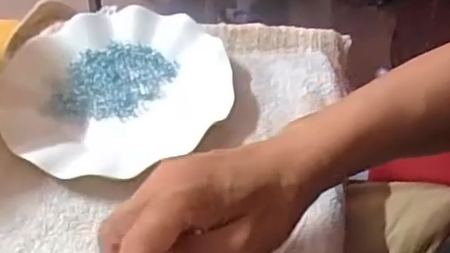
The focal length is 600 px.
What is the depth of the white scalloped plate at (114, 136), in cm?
50.7
